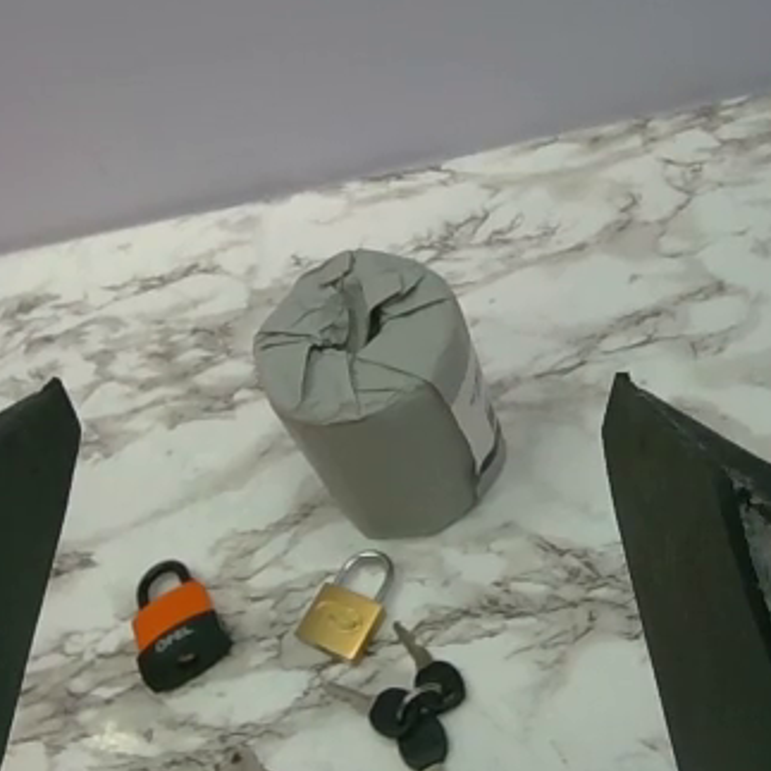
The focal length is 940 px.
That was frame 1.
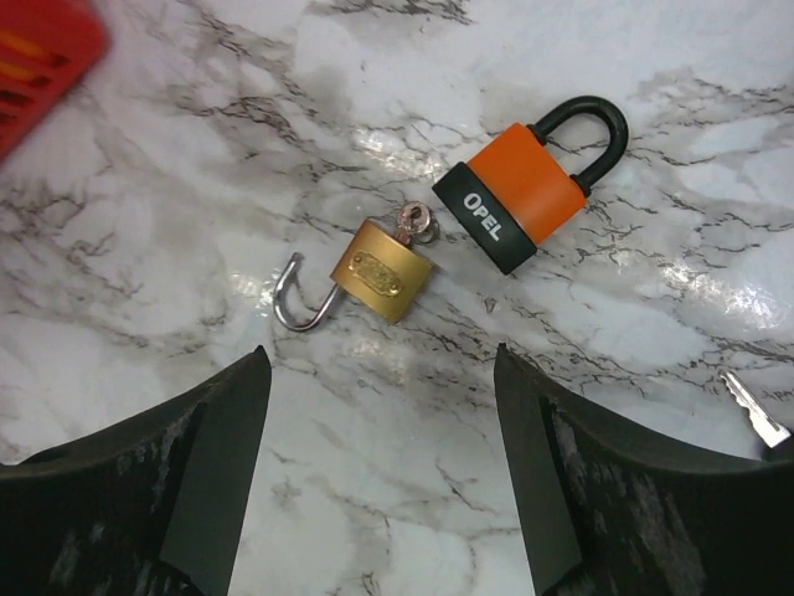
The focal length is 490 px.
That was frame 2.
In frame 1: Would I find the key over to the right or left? Left.
